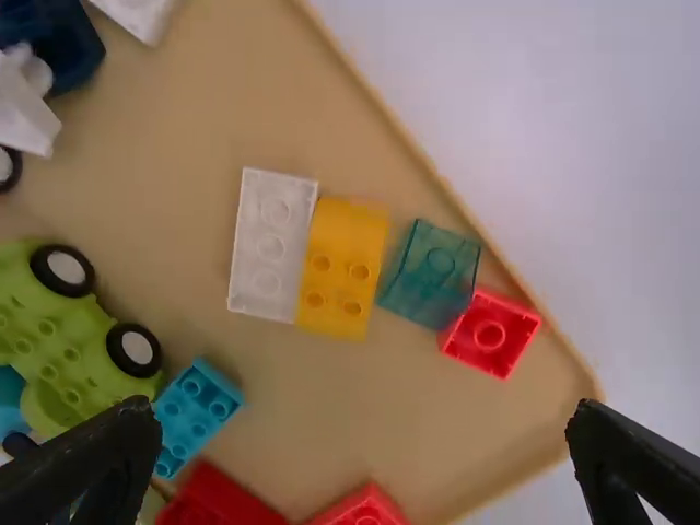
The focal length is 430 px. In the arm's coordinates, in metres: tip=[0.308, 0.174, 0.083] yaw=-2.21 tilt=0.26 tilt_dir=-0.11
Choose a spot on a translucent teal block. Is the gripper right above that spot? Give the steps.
Translucent teal block: pixel (427, 287)
Spot straight below the gripper: (391, 294)
Error right in the picture ≈ 0.016 m
Error up in the picture ≈ 0.003 m
Picture right, in the arm's axes = (cos(yaw), sin(yaw)) = (cos(-2.21), sin(-2.21)) = (-0.597, -0.803)
Picture up, in the arm's axes = (-sin(yaw), cos(yaw)) = (0.803, -0.597)
Move = error right × picture right + error up × picture up = 0.016 × (-0.597, -0.803) + 0.003 × (0.803, -0.597) = (-0.007, -0.015) m
Goal = tip + move = (0.308, 0.174) + (-0.007, -0.015) = (0.301, 0.159) m
Distance to move = √((-0.007)² + (-0.015)²) = 0.017 m
Lined up (within 0.02 m)? 0.017 < 0.02, so yes
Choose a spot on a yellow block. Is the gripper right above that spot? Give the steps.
Yellow block: pixel (348, 232)
Spot straight below the gripper: (391, 294)
Error right in the picture ≈ -0.017 m
Error up in the picture ≈ 0.028 m
Picture right, in the arm's axes = (cos(yaw), sin(yaw)) = (cos(-2.21), sin(-2.21)) = (-0.597, -0.803)
Picture up, in the arm's axes = (-sin(yaw), cos(yaw)) = (0.803, -0.597)
Move = error right × picture right + error up × picture up = -0.017 × (-0.597, -0.803) + 0.028 × (0.803, -0.597) = (0.033, -0.003) m
Goal = tip + move = (0.308, 0.174) + (0.033, -0.003) = (0.341, 0.171) m
Distance to move = √(0.033² + (-0.003)²) = 0.033 m
Lined up (within 0.02 m)? 0.033 ≥ 0.02, so no
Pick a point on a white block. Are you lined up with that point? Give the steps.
White block: pixel (278, 202)
Spot straight below the gripper: (391, 294)
Error right in the picture ≈ -0.048 m
Error up in the picture ≈ 0.041 m
Picture right, in the arm's axes = (cos(yaw), sin(yaw)) = (cos(-2.21), sin(-2.21)) = (-0.597, -0.803)
Picture up, in the arm's axes = (-sin(yaw), cos(yaw)) = (0.803, -0.597)
Move = error right × picture right + error up × picture up = -0.048 × (-0.597, -0.803) + 0.041 × (0.803, -0.597) = (0.062, 0.014) m
Goal = tip + move = (0.308, 0.174) + (0.062, 0.014) = (0.370, 0.188) m
Distance to move = √(0.062² + 0.014²) = 0.064 m
Lined up (within 0.02 m)? 0.064 ≥ 0.02, so no
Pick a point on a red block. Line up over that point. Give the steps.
Red block: pixel (489, 338)
Spot straight below the gripper: (391, 294)
Error right in the picture ≈ 0.043 m
Error up in the picture ≈ -0.018 m
Picture right, in the arm's axes = (cos(yaw), sin(yaw)) = (cos(-2.21), sin(-2.21)) = (-0.597, -0.803)
Picture up, in the arm's axes = (-sin(yaw), cos(yaw)) = (0.803, -0.597)
Move = error right × picture right + error up × picture up = 0.043 × (-0.597, -0.803) + (-0.018) × (0.803, -0.597) = (-0.040, -0.024) m
Goal = tip + move = (0.308, 0.174) + (-0.040, -0.024) = (0.268, 0.150) m
Distance to move = √((-0.040)² + (-0.024)²) = 0.047 m
Lined up to begin with (within 0.02 m)? 0.047 ≥ 0.02, so no
